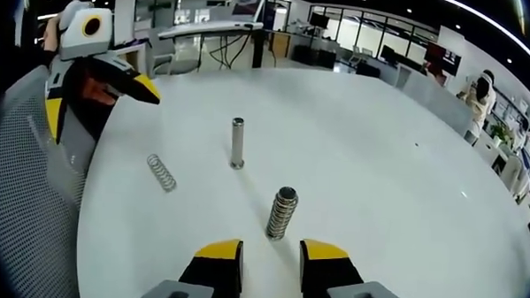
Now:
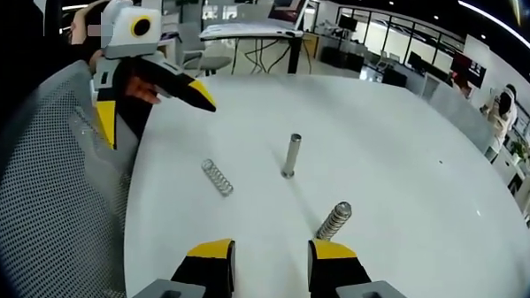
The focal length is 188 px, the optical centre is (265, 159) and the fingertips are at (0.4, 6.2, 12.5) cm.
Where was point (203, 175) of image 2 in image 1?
[149, 171]
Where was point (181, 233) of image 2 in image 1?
[125, 234]
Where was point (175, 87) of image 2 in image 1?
[123, 84]
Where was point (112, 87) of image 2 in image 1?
[62, 87]
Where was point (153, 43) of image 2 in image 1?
[104, 42]
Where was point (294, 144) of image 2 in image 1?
[237, 129]
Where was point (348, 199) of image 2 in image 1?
[296, 186]
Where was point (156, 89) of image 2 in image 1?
[108, 89]
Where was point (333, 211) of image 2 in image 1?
[275, 200]
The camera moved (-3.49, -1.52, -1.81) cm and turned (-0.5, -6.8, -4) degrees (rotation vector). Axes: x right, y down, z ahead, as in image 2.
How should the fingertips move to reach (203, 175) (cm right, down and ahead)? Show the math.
In image 1: (149, 171)
Lens distortion: too large to triangulate
Depth by eye ≈ 21.9 cm
Right of the camera ≈ -7.5 cm
Down from the camera ≈ 2.0 cm
Offset = (right, down, depth) - fingertips = (-7.5, 2.0, 21.9) - (0.4, 6.2, 12.5) = (-7.9, -4.2, 9.4) cm
If I closed now, would that point be between the fingertips? no
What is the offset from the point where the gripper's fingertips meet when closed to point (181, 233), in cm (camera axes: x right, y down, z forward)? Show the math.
In image 1: (125, 234)
Lens distortion: too large to triangulate
Depth by eye ≈ 15.9 cm
Right of the camera ≈ -8.1 cm
Down from the camera ≈ 7.2 cm
Offset = (right, down, depth) - fingertips = (-8.1, 7.2, 15.9) - (0.4, 6.2, 12.5) = (-8.5, 1.0, 3.4) cm
If I closed now, would that point be between the fingertips? no
